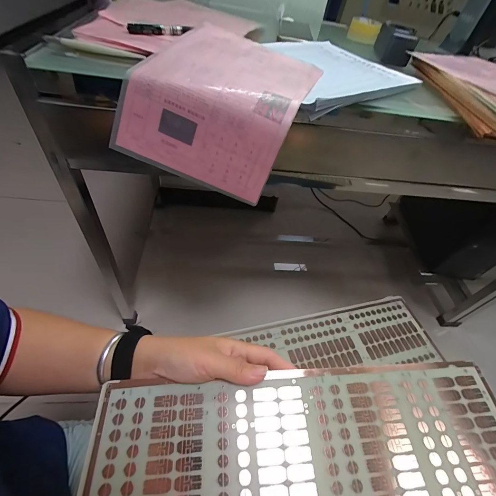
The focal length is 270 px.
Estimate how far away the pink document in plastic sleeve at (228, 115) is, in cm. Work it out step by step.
Opposite edges: (128, 70), (286, 135)
Actual size ~ 25.7 cm
Apparent size = sqrt((286 - 128)**2 + (135 - 70)**2) = 171 px
Depth = focal length * actual size / apparent size = 270 * 25.7 / 171 = 40.6 cm
